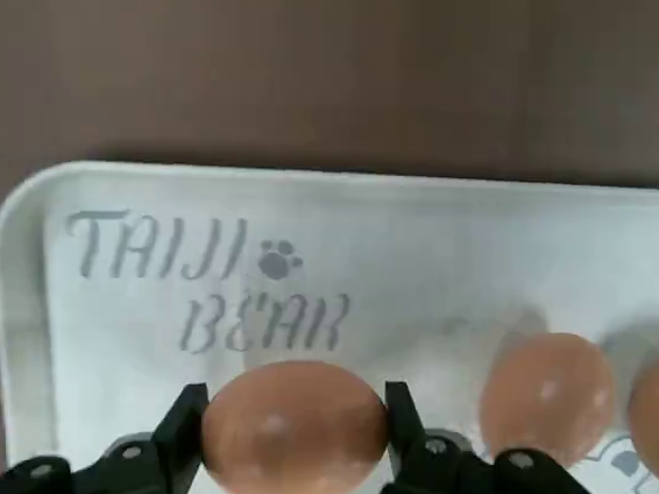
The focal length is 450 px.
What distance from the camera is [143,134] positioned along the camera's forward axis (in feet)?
0.515

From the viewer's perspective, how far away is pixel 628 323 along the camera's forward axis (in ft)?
0.663

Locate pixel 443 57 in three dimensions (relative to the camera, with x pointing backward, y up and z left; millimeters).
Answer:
(-167, 71, -42)

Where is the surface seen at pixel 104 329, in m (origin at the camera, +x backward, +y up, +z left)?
(-0.168, -0.031, 0.084)

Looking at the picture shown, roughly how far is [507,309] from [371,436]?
0.088 meters

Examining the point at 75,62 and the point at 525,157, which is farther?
the point at 525,157

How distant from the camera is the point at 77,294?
163 millimetres

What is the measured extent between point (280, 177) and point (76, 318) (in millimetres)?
92

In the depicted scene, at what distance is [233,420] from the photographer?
0.135 metres

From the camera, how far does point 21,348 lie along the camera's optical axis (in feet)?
0.540

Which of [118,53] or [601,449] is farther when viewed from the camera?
[601,449]

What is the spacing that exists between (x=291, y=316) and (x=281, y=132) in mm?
71

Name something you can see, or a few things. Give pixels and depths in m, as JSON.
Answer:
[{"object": "brown-orange egg", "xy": [293, 429], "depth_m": 0.132}, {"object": "cream-white tray", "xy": [439, 249], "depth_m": 0.182}]

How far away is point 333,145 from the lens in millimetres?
167

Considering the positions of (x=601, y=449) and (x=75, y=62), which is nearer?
(x=75, y=62)

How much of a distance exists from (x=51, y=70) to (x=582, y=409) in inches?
8.81

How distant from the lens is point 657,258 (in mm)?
197

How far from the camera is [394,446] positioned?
0.124m
